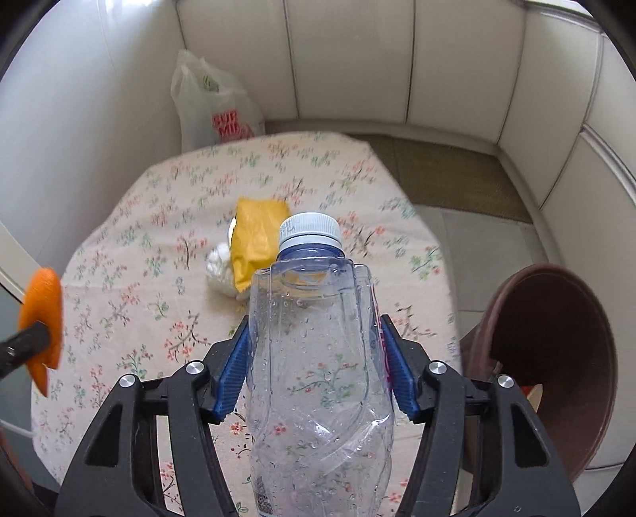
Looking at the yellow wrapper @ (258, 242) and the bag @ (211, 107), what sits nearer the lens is the yellow wrapper.
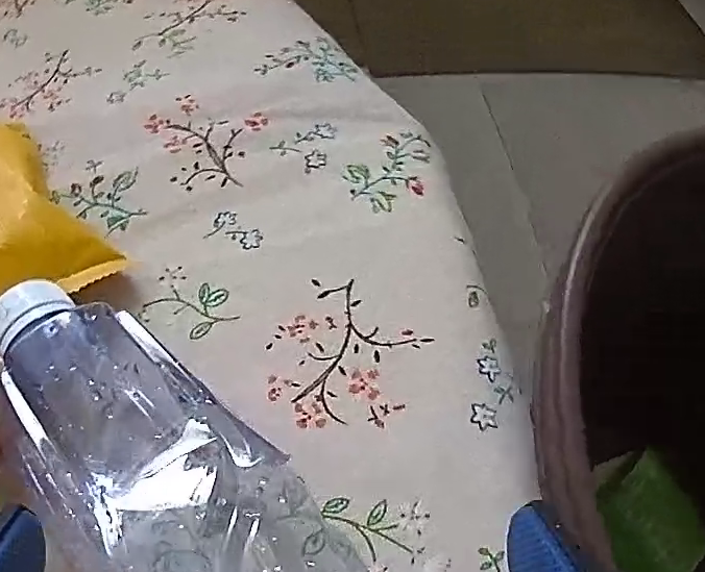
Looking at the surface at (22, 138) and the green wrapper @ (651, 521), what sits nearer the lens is the surface at (22, 138).
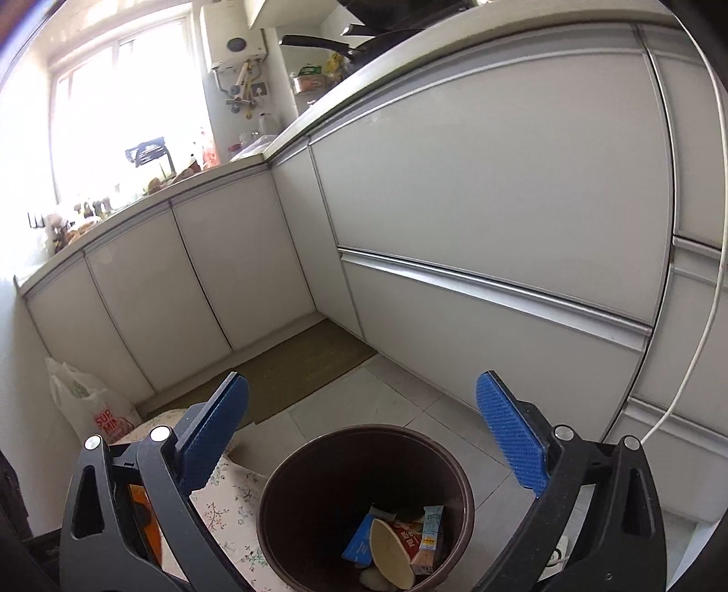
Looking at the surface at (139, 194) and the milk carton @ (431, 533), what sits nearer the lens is the milk carton @ (431, 533).
